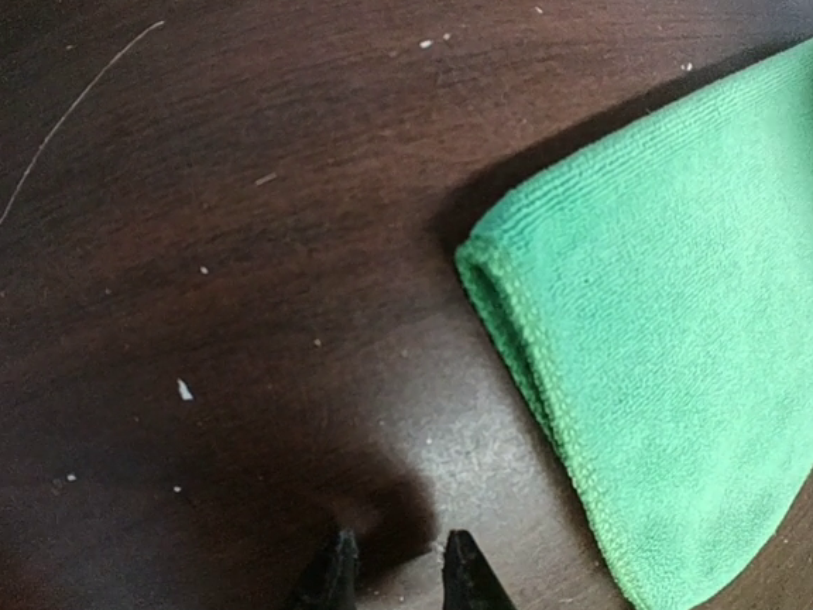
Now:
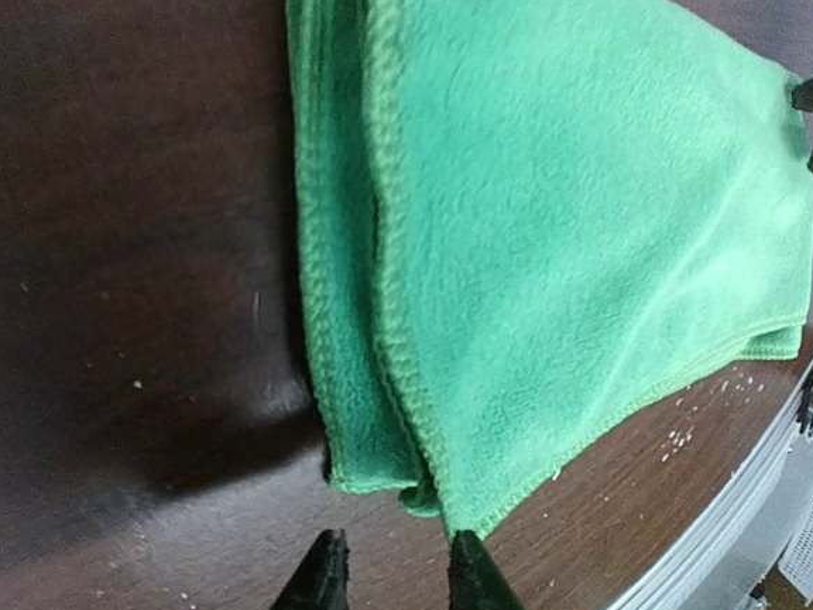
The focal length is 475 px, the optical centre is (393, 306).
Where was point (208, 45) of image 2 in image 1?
[489, 118]
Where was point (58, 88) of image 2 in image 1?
[352, 147]
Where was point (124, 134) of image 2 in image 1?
[423, 197]
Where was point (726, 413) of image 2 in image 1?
out of view
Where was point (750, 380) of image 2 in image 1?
out of view
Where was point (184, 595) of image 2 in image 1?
out of view
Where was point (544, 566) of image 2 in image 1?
out of view
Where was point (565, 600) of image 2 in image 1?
out of view
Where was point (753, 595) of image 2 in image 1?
out of view
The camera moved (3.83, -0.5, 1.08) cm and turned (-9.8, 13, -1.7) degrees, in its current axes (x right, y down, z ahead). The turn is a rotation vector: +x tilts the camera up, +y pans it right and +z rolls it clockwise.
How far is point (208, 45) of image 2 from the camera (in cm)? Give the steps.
In image 1: (489, 118)
Lens distortion: too large to triangulate
Depth by eye ≈ 8.1 cm
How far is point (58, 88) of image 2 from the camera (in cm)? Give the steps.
In image 1: (352, 147)
Lens distortion: too large to triangulate
Depth by eye ≈ 7.0 cm
